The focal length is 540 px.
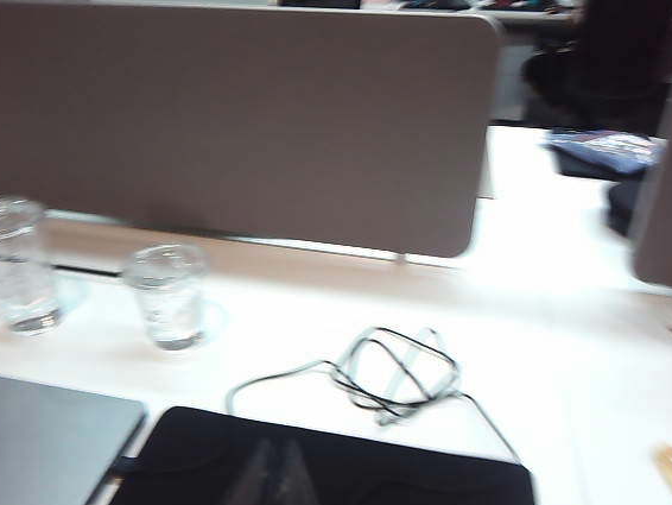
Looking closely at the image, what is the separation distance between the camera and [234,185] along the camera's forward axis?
794 mm

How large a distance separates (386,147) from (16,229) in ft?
1.472

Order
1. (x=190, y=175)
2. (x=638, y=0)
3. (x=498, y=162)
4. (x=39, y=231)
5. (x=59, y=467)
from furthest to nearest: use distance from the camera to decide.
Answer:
(x=638, y=0)
(x=498, y=162)
(x=190, y=175)
(x=39, y=231)
(x=59, y=467)

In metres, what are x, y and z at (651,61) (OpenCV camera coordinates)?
(1.580, -0.959, 2.736)

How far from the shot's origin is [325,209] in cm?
78.3

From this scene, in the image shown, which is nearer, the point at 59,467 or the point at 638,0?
the point at 59,467

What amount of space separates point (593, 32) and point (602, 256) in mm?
2375

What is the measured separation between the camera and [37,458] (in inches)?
18.75

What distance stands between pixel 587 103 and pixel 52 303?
299.8 centimetres

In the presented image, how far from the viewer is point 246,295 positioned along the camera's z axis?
0.733 m

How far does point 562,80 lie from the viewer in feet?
10.262

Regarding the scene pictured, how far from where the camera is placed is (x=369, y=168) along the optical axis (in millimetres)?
730

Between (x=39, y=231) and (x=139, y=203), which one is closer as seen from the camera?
(x=39, y=231)

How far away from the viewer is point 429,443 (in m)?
0.526

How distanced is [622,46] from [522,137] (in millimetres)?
1875

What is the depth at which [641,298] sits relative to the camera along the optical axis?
0.744 m

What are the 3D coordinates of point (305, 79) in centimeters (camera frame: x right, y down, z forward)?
(-3.8, -21.9, 68.3)

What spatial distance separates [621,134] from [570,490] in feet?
3.159

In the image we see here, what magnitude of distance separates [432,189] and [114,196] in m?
0.497

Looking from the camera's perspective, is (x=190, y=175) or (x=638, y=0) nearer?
(x=190, y=175)

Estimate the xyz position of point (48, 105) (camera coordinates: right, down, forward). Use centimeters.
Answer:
(-41.9, -21.4, 78.7)

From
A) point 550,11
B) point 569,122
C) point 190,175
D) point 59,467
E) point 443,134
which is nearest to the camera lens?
point 59,467

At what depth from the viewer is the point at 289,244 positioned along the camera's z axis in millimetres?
856
